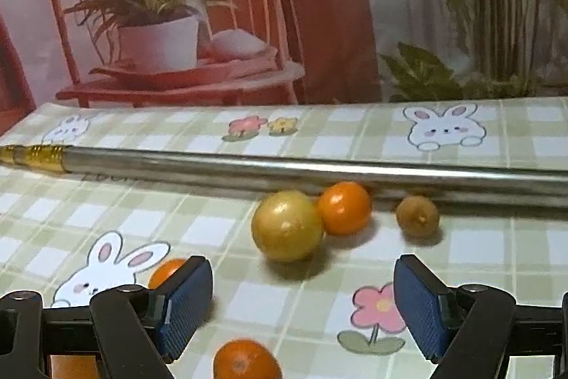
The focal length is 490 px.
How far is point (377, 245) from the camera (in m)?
0.318
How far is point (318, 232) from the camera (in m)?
0.307
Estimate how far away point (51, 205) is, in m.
0.430
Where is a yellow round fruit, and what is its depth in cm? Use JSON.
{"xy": [287, 222], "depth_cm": 30.1}
